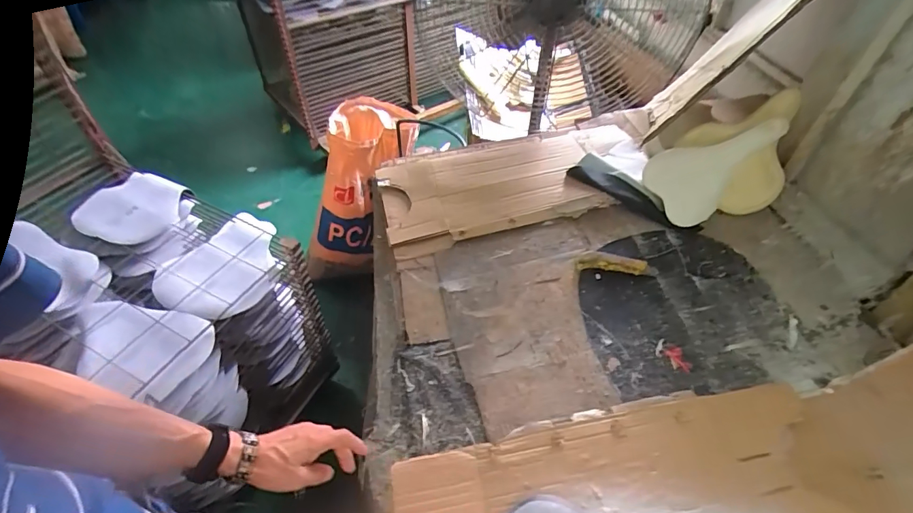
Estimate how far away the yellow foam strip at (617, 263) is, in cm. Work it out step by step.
Opposite edges: (575, 260), (649, 266)
True span: about 13.7 cm
Apparent span = sqrt((649 - 575)^2 + (266 - 260)^2) = 74 px
Focal length: about 450 px
Depth = focal length * true span / apparent span = 450 * 13.7 / 74 = 83.3 cm
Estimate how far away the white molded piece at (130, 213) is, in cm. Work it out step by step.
Opposite edges: (83, 234), (181, 185)
True span: about 27.1 cm
Apparent span = sqrt((181 - 83)^2 + (234 - 185)^2) = 110 px
Depth = focal length * true span / apparent span = 450 * 27.1 / 110 = 110.9 cm
